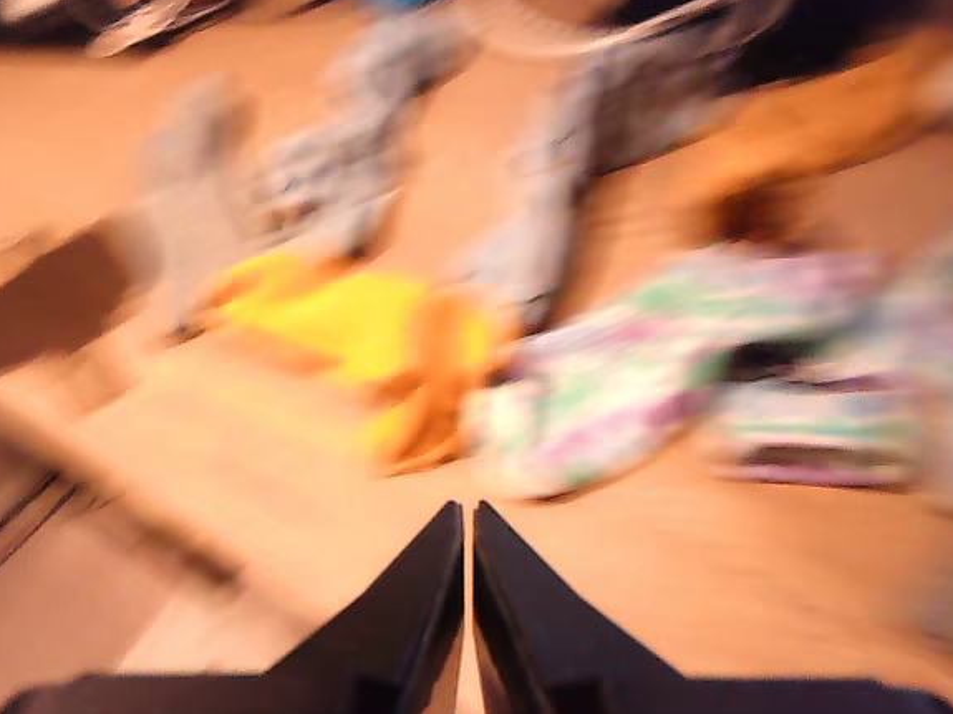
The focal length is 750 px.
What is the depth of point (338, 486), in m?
0.35
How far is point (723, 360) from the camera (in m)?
0.32
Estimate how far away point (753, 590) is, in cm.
28.8
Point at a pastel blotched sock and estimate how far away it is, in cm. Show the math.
Pixel: (604, 386)
Edge pixels: (476, 457), (857, 256)
Span in pixels = sqrt((857 - 476)**2 + (457 - 256)**2) = 431 px
Real span ~ 19.3 cm
Depth = focal length * real span / span in pixels = 750 * 19.3 / 431 = 33.6 cm
